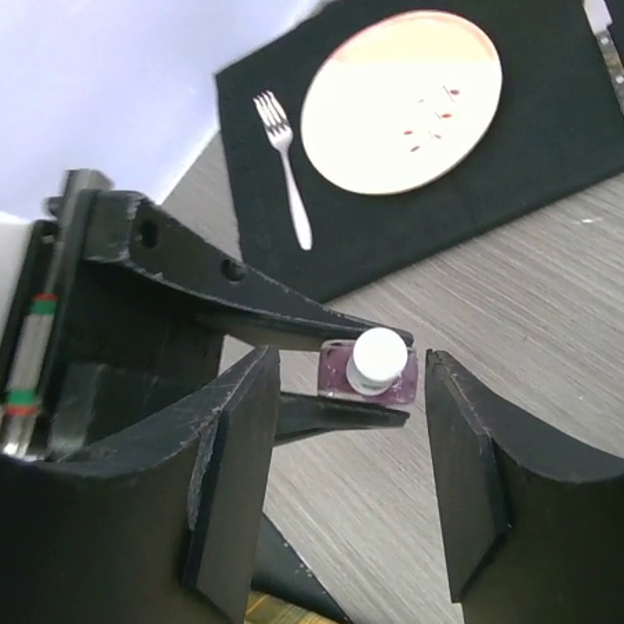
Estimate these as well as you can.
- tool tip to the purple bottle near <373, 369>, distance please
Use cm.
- 0.7 centimeters
